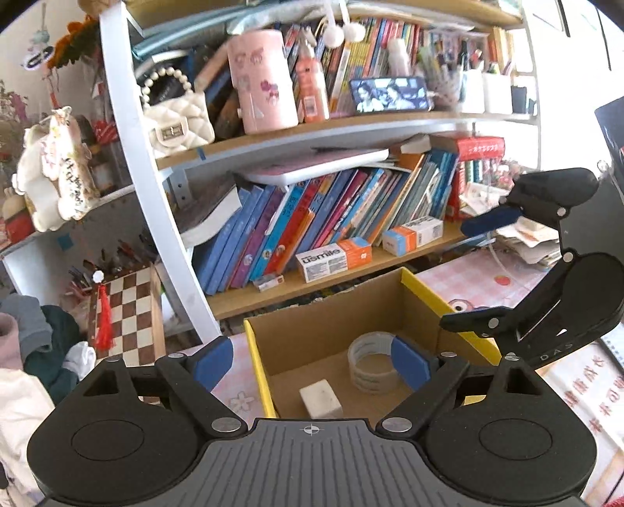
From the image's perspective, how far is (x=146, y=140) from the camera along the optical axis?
13.19 inches

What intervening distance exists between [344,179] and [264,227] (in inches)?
7.22

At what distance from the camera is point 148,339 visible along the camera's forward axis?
390 mm

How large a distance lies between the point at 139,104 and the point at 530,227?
0.731 metres

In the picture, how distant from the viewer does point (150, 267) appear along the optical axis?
0.473 metres

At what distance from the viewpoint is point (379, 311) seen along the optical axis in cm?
42.1

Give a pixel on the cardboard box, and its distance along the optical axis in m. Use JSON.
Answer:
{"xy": [332, 332], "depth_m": 0.413}

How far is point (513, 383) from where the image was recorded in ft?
0.245

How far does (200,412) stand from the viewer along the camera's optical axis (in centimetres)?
6.3

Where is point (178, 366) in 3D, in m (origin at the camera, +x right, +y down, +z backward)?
(-0.044, 0.032, -0.085)

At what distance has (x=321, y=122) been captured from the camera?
1.396 ft

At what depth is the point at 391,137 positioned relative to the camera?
67.7cm

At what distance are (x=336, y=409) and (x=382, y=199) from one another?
17.17 inches

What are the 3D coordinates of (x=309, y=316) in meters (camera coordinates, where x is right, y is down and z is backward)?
(-0.005, 0.064, -0.389)

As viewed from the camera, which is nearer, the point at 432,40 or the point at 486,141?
the point at 432,40

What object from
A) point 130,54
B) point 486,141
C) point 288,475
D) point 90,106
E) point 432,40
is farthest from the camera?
point 486,141

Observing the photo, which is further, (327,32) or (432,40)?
(432,40)

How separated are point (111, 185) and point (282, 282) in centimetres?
37.9
